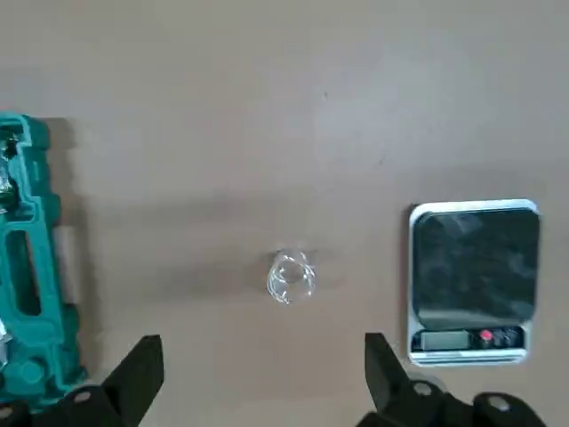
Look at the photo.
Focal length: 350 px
Prompt: So in this frame, is the gripper off to the left or the right of the scale at (473,280)?
Response: left

Prompt: Is the cup further than 0.02 m from the axis the gripper points along? Reply YES or NO.
Response: YES

Prompt: Does pushing the gripper 0.1 m ahead make its fingertips overshoot the cup? Reply YES or NO.
Response: NO

